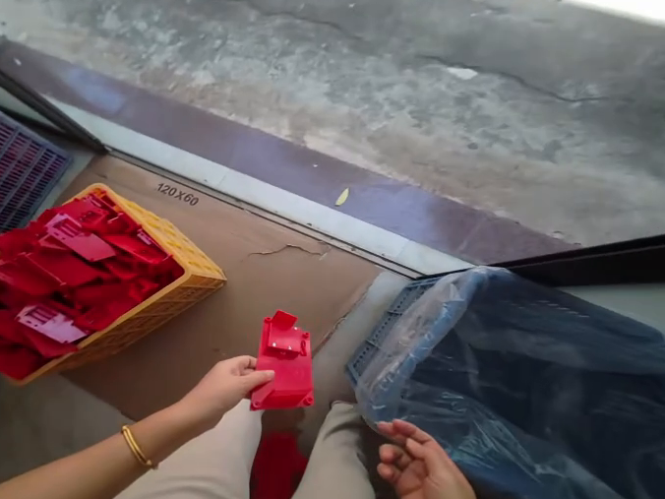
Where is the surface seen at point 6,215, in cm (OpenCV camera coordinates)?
(-138.1, -20.9, 106.5)

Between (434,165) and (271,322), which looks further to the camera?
(434,165)

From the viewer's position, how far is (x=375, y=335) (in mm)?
1035

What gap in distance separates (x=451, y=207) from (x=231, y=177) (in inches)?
34.96

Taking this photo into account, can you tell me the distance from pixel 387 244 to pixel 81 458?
3.853 feet

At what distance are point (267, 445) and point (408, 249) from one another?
1.141m

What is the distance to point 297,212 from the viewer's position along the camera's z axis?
4.134 ft

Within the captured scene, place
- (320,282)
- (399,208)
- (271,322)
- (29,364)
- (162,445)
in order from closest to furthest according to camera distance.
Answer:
(162,445), (271,322), (29,364), (320,282), (399,208)

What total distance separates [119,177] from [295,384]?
1385 millimetres

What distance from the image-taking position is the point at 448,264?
53.60 inches

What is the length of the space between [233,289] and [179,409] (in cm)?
94.7

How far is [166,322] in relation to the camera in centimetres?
107.6

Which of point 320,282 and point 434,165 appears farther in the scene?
point 434,165

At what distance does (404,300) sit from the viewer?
3.457 feet

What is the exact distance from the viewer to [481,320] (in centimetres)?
107.3

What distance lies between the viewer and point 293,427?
107.0 centimetres

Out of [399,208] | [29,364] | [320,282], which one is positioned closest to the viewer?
[29,364]

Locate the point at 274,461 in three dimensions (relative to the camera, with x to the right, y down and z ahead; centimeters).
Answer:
(-19.4, 99.5, 96.8)

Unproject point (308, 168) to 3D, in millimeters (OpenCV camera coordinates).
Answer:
(-105, -429, 1305)

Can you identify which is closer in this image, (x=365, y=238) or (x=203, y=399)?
(x=203, y=399)

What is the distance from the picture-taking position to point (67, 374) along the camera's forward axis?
1090 mm

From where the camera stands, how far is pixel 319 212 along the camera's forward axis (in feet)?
4.127

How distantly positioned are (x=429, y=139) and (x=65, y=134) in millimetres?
1516
